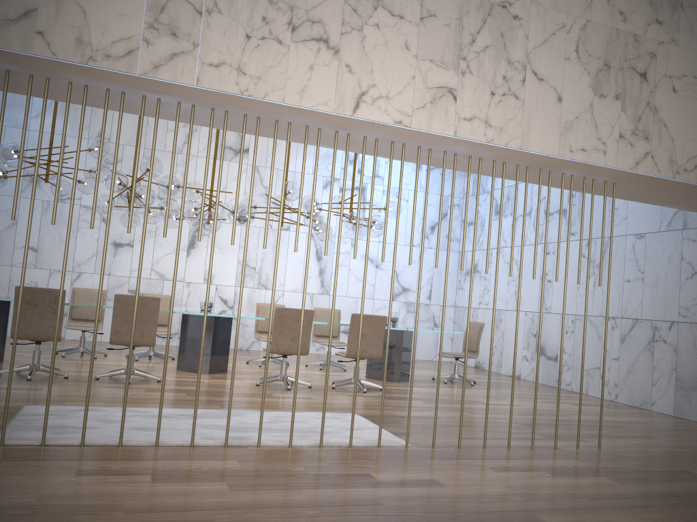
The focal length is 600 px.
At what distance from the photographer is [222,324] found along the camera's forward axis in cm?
835

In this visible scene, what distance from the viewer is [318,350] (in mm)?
12627

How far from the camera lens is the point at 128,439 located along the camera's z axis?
13.9ft

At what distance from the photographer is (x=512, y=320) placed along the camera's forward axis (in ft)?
38.1

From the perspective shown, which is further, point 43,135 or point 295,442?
point 43,135

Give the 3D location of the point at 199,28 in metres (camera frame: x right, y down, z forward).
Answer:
(-1.03, -1.60, 4.14)

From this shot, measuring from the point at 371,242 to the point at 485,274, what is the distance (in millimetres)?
2510

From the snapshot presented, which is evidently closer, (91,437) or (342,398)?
(91,437)

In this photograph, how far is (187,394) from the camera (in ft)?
21.0

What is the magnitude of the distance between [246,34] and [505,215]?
8.88 m

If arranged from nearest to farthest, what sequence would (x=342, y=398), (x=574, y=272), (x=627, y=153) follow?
1. (x=627, y=153)
2. (x=342, y=398)
3. (x=574, y=272)

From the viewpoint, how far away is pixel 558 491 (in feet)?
13.0

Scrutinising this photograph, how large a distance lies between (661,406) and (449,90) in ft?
19.3

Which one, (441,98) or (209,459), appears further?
(441,98)

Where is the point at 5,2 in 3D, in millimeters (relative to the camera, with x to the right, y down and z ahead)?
(-2135, -1611, 3754)

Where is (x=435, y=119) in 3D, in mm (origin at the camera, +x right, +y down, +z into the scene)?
(679, -1104, 4720)

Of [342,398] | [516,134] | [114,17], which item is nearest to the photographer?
[114,17]

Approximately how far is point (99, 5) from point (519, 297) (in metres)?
3.90

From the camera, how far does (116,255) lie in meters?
11.4

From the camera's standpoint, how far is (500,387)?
9501 millimetres

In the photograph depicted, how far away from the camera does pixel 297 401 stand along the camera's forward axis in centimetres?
659

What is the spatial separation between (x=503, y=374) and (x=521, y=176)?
21.7 ft

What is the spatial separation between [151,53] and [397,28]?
1.85m
